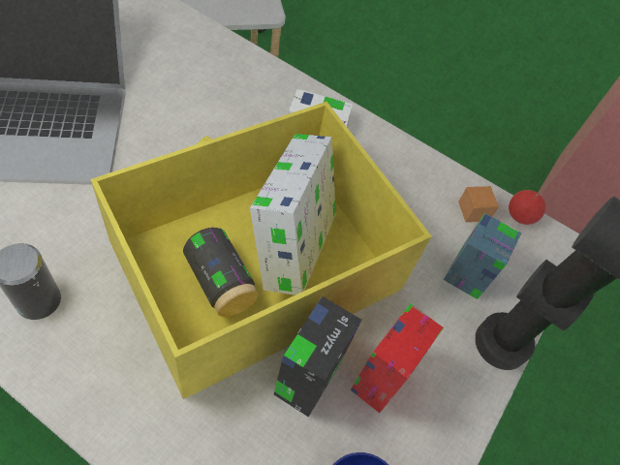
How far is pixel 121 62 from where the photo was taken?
3.616 ft

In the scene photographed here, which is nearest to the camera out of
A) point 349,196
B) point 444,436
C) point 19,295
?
point 19,295

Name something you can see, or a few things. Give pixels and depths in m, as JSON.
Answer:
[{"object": "cube", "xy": [478, 202], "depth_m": 1.038}]

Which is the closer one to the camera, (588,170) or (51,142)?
(51,142)

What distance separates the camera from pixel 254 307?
3.012ft

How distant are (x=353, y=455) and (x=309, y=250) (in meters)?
0.299

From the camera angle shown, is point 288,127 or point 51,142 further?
point 51,142

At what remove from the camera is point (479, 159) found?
2280mm

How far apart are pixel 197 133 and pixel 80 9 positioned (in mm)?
302

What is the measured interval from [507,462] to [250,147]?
1.258m

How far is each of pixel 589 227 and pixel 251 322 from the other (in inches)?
16.10

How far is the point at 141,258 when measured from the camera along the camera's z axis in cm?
94.1

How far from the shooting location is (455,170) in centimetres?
114.2

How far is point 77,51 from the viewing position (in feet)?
3.552

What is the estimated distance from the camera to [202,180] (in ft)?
3.085

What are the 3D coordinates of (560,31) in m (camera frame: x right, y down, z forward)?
(1.248, -1.001, 2.829)

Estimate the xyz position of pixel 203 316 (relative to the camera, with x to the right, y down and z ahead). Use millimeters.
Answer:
(-168, 133, 899)

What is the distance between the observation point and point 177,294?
913mm
